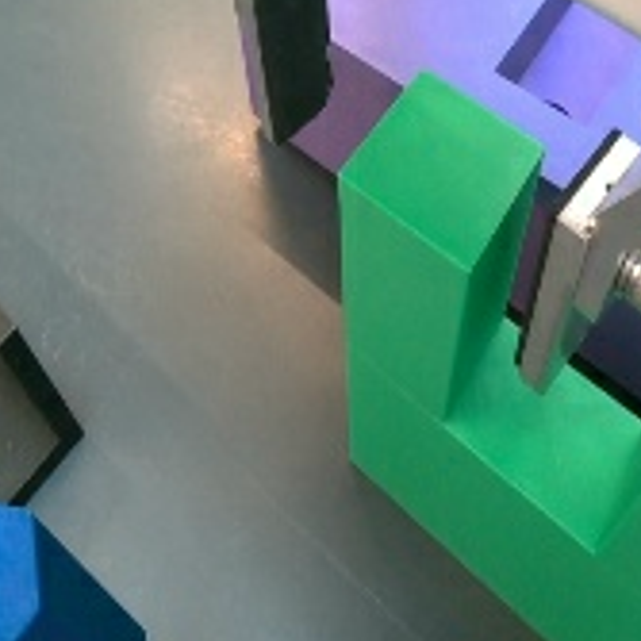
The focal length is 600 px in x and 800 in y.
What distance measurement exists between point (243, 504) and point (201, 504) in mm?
14

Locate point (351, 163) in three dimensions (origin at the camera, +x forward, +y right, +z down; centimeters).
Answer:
(11.7, 0.6, -2.3)

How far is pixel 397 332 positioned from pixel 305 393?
3.21 inches

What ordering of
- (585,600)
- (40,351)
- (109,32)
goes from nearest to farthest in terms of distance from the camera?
(585,600)
(40,351)
(109,32)

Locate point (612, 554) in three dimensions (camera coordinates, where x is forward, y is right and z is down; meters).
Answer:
(0.121, 0.062, 0.038)

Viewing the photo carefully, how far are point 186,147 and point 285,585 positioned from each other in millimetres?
149

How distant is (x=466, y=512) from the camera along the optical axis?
15.9cm

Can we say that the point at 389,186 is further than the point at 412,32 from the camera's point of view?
No

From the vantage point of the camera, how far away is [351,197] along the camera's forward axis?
0.383 ft

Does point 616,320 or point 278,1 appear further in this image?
point 616,320

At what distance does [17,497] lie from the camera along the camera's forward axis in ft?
0.640

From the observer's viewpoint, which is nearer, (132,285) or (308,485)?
(308,485)

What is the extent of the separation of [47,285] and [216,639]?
12.3 centimetres

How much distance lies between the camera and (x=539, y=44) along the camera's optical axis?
0.730 feet

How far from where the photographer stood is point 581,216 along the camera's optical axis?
0.335ft

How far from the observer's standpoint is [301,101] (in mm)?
175

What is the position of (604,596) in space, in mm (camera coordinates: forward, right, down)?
(133, 67, 49)

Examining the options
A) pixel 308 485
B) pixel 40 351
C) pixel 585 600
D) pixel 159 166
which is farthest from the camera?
pixel 159 166

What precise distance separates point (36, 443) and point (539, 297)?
0.165m

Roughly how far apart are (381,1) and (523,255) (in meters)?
0.084

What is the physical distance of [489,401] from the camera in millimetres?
144

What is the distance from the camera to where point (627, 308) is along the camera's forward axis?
0.585 ft

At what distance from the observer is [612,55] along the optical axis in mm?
226
